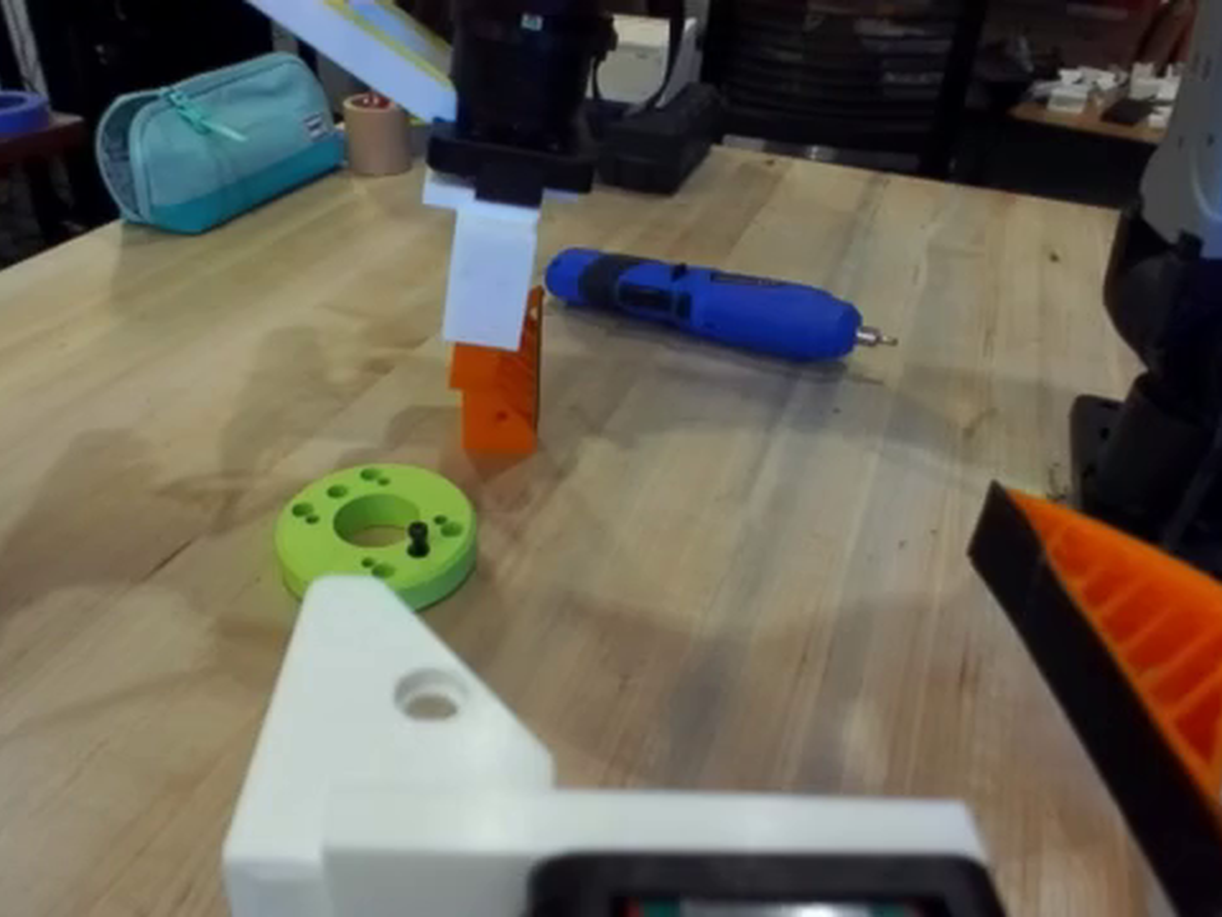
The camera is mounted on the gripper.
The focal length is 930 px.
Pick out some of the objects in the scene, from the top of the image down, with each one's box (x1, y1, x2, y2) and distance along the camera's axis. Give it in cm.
- black mesh chair: [705, 0, 985, 178]; 175.0 cm
- teal pencil case: [97, 53, 344, 234]; 71.1 cm
- brown tape roll: [344, 92, 412, 176]; 82.8 cm
- blue electric screwdriver: [545, 250, 896, 362]; 56.5 cm
- green round disc: [275, 464, 476, 611]; 42.6 cm

